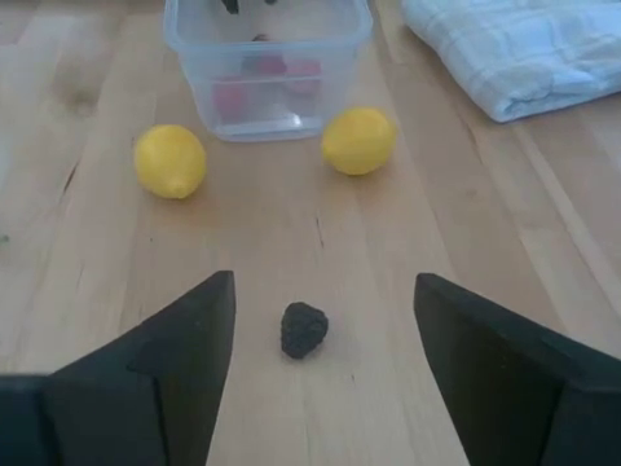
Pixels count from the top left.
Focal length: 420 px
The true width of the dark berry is 22 mm.
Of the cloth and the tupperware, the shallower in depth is the tupperware.
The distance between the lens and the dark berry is 209 mm.
